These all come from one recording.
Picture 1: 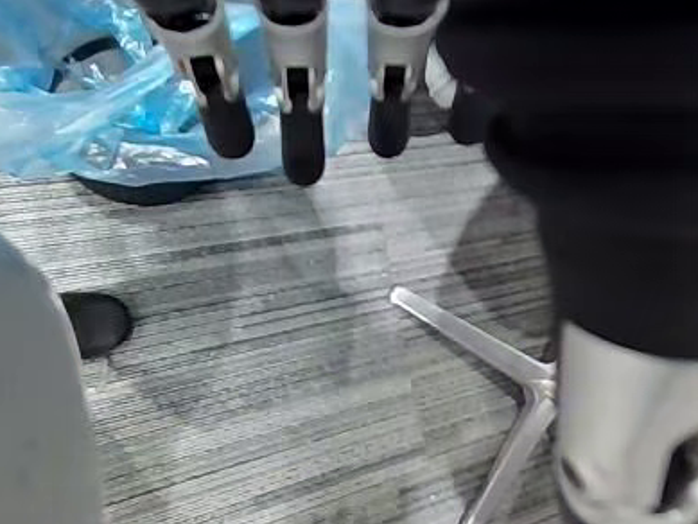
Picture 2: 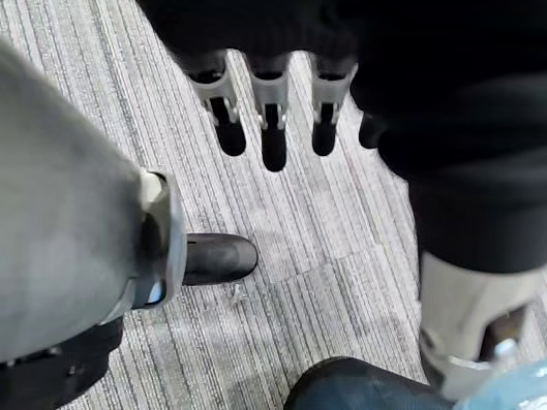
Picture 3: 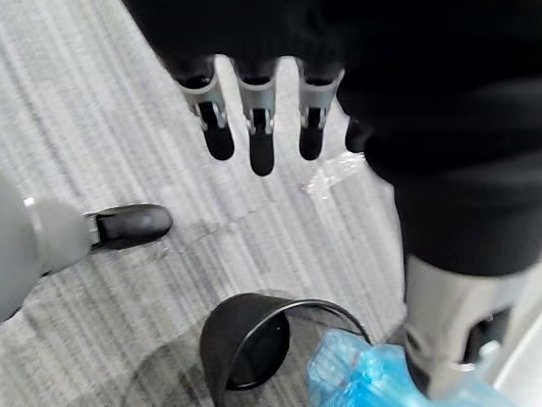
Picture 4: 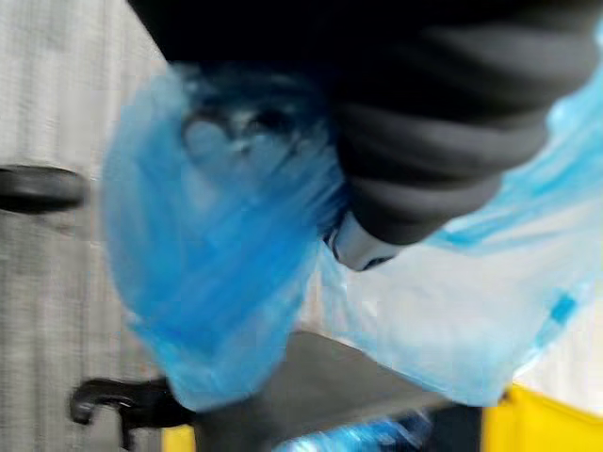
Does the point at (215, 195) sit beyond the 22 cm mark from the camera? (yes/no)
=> No
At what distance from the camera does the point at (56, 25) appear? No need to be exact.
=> Maybe 47 cm.
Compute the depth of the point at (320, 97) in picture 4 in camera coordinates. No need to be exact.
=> Maybe 7 cm.
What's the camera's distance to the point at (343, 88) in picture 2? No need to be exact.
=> Maybe 14 cm.
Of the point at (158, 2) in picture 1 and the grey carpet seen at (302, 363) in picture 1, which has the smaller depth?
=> That would be the point at (158, 2) in picture 1.
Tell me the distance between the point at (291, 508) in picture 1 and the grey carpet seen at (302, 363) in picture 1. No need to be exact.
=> About 16 cm.
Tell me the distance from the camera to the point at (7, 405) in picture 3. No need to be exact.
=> Depth: 44 cm.
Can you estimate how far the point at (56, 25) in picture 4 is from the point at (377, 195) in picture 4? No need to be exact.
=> I'd say 69 cm.
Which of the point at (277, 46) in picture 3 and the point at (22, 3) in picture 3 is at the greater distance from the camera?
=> The point at (22, 3) in picture 3 sits farther back.
